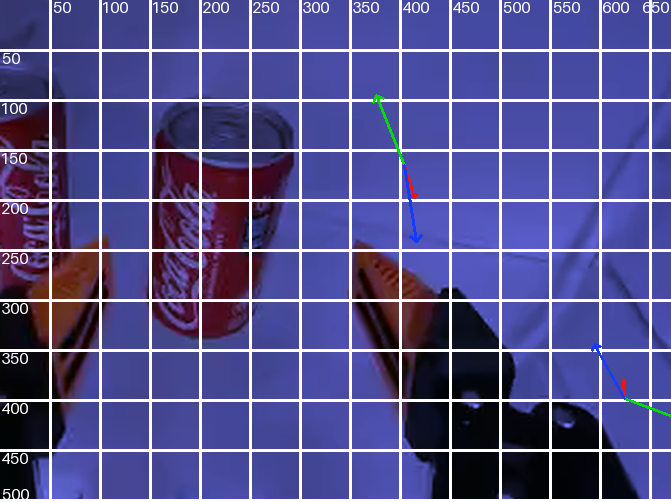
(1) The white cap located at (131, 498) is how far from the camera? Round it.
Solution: 22 centimeters
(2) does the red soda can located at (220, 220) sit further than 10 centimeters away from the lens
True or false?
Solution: true
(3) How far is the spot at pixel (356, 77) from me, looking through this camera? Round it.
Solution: 30 centimeters
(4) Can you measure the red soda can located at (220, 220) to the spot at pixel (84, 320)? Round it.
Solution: 7 centimeters
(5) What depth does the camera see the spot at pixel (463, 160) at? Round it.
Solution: 33 centimeters
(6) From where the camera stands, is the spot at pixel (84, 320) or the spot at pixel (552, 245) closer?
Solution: the spot at pixel (84, 320)
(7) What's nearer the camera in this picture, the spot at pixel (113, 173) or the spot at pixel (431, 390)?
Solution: the spot at pixel (431, 390)
